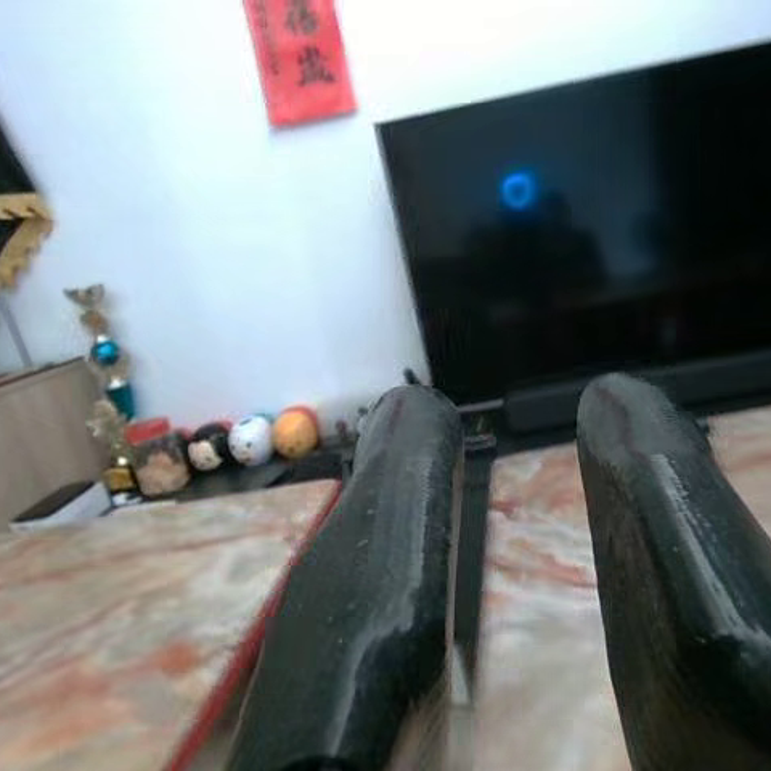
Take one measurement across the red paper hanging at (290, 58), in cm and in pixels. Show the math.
True size ≈ 19.8 cm
Edges: (258, 66), (344, 47)
Size in pixels = sqrt((344 - 258)^2 + (66 - 47)^2) = 88 px
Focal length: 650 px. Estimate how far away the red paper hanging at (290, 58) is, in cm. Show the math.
Depth = focal length * true size / size in pixels = 650 * 19.8 / 88 = 146.2 cm
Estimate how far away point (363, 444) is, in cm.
8.7
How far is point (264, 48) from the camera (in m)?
1.41
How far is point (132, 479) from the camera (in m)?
1.53
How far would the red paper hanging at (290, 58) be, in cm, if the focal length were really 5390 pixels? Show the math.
Depth = focal length * true size / size in pixels = 5390 * 19.8 / 88 = 1212.8 cm
